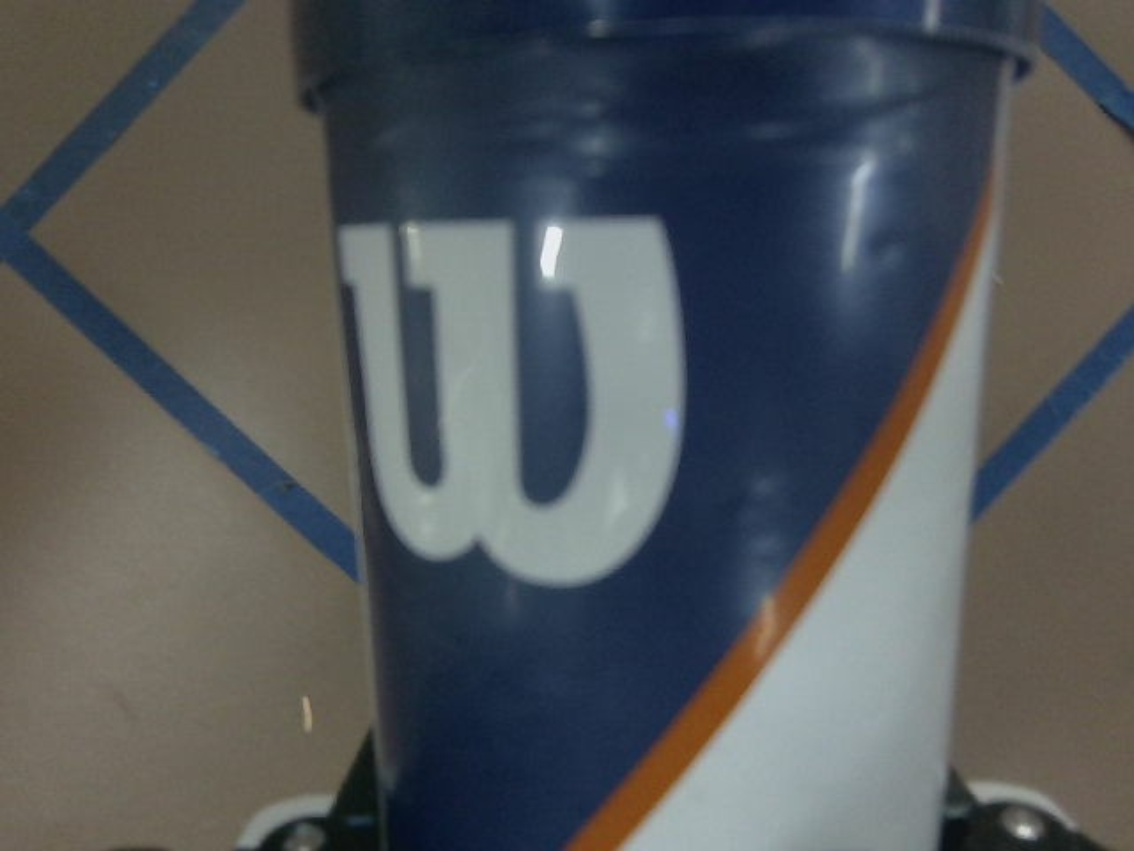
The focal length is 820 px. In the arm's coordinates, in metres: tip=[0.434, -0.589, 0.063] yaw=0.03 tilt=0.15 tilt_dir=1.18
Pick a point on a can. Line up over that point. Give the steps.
Can: pixel (667, 247)
Spot straight below the gripper: (601, 643)
Error right in the image ≈ -0.006 m (measured in the arm's xy plane; from this camera angle, the point appears right of the landing spot)
Error up in the image ≈ 0.072 m
Image right, in the arm's axes = (cos(yaw), sin(yaw)) = (cos(0.03), sin(0.03)) = (1.000, 0.030)
Image up, in the arm's axes = (-sin(yaw), cos(yaw)) = (-0.030, 1.000)
Move = error right * image right + error up * image up = -0.006 * (1.000, 0.030) + 0.072 * (-0.030, 1.000) = (-0.008, 0.072) m
New position = tip + move = (0.434, -0.589) + (-0.008, 0.072) = (0.426, -0.517) m
Distance to move = sqrt((-0.008)^2 + 0.072^2) = 0.072 m
Lined up to begin with (within 0.02 m)? 0.072 >= 0.02, so no
